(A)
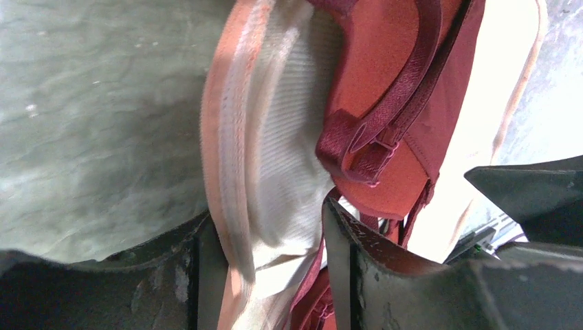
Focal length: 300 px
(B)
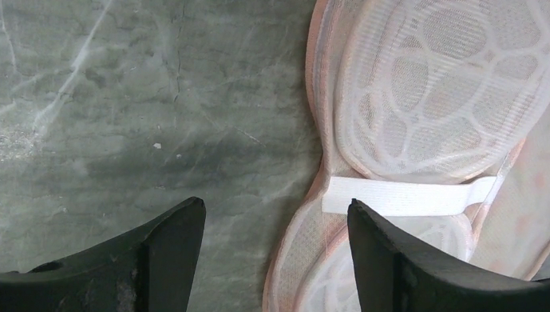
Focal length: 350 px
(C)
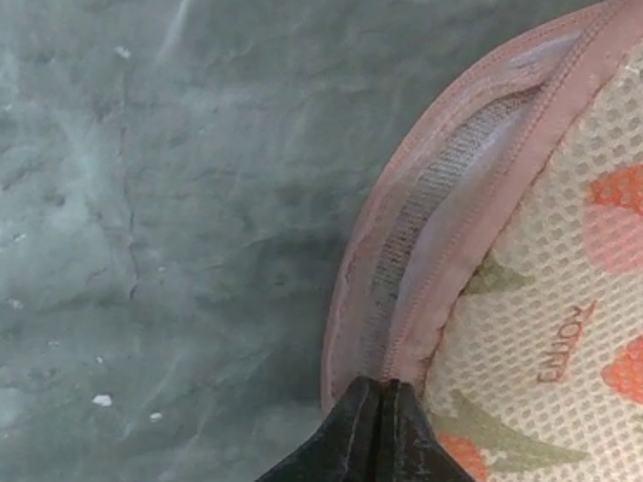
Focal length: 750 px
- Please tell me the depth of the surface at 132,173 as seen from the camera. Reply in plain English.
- The surface at 132,173 sits about 142 millimeters away.
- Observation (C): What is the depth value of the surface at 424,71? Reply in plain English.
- Estimated at 147 millimeters.
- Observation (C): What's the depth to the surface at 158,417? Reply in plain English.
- It's 159 millimeters away.
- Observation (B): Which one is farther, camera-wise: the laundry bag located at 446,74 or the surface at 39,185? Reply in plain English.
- The laundry bag located at 446,74 lies farther out.
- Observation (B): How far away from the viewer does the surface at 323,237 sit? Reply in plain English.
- That's 214 millimeters.
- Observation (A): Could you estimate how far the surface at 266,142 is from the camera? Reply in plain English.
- Close to 121 millimeters.
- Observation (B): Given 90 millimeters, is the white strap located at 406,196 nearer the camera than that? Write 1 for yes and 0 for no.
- 0
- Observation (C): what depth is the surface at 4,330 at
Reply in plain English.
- The depth is 146 millimeters.
